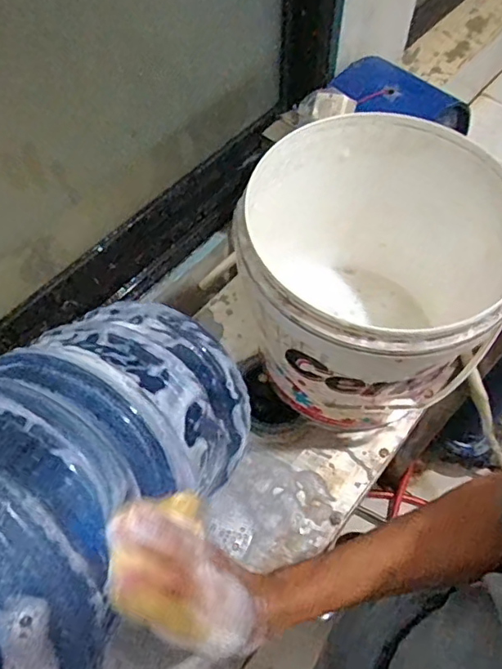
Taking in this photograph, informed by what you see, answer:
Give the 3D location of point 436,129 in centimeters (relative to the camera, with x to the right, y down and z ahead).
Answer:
(21.8, -24.2, 63.2)

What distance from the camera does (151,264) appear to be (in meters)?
0.90

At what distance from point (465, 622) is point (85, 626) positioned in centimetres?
25.6

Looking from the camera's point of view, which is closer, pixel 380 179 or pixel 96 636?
pixel 96 636

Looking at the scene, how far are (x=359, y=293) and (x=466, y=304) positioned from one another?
17.3 centimetres

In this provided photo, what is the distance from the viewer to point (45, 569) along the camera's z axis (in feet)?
1.15

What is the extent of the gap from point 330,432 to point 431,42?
1.23 metres

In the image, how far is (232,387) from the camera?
0.61m

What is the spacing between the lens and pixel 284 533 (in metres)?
0.71

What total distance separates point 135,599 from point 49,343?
0.856ft

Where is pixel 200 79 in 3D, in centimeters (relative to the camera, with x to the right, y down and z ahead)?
(-8.8, -44.6, 94.6)

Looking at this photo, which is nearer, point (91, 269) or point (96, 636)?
point (96, 636)

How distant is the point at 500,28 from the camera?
5.228ft

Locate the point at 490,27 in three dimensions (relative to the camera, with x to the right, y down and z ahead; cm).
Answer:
(69.9, -89.5, 154.8)

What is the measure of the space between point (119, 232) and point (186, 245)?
118 mm

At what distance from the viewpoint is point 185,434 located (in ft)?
1.71

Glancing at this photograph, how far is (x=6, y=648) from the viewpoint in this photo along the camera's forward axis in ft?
1.09

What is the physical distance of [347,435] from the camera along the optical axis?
2.543 ft

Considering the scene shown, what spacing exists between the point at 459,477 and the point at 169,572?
121.9 centimetres

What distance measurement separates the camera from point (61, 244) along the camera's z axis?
43.88 inches

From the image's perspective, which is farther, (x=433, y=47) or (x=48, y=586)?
(x=433, y=47)

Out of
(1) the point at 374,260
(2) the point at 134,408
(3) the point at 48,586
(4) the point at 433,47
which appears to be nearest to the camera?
(3) the point at 48,586

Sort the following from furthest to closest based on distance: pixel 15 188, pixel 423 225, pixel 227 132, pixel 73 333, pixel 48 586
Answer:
pixel 227 132
pixel 423 225
pixel 15 188
pixel 73 333
pixel 48 586
